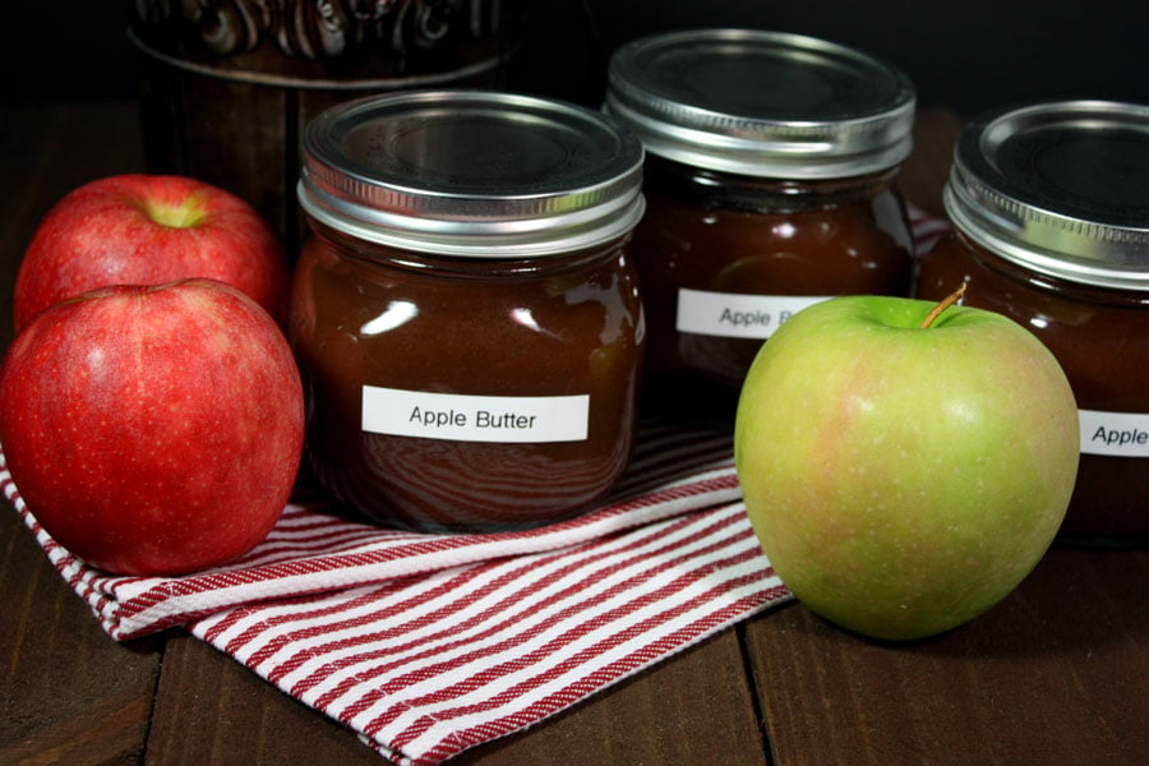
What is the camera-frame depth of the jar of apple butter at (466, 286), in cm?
60.8
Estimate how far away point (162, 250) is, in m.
0.64
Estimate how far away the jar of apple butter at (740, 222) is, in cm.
65.8
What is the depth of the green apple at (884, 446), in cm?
57.1
